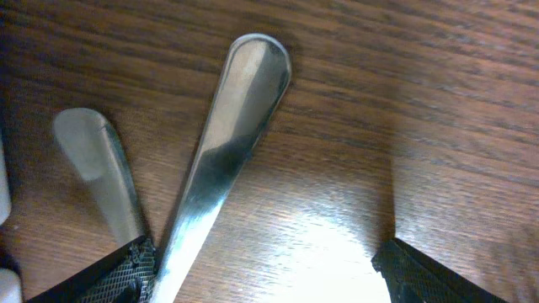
> Looking at this frame, how far are the fingertips from the thin metal utensil at (257, 71) (mm)?
60mm
